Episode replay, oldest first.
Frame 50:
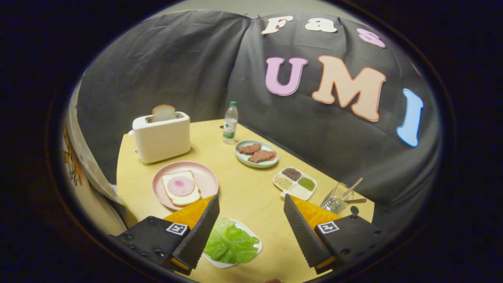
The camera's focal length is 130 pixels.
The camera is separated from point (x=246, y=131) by 33.6 inches.
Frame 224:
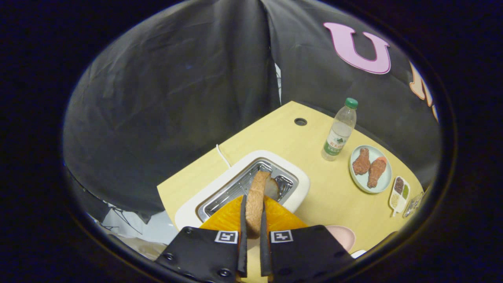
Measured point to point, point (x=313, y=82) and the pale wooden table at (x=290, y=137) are 14.4 inches apart.
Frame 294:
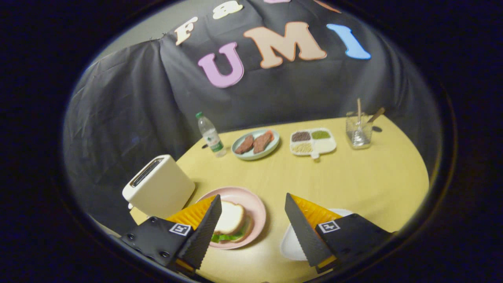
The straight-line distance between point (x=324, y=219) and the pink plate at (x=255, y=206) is 8.7 inches.
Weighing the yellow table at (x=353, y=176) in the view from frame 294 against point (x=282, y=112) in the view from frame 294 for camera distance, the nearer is the yellow table at (x=353, y=176) in the view from frame 294.
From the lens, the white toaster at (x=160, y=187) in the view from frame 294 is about 10.6 inches away.
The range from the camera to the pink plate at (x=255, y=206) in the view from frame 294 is 10.7 inches.
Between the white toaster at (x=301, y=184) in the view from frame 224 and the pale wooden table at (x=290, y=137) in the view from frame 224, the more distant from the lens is the pale wooden table.
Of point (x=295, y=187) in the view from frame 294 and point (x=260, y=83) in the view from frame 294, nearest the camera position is point (x=295, y=187) in the view from frame 294.
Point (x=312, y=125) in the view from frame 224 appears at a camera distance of 19.5 inches.
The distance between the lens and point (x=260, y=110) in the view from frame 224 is 29.0 inches.
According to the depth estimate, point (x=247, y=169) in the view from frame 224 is 8.0 inches from the camera.
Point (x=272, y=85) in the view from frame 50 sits 28.0 inches from the camera.
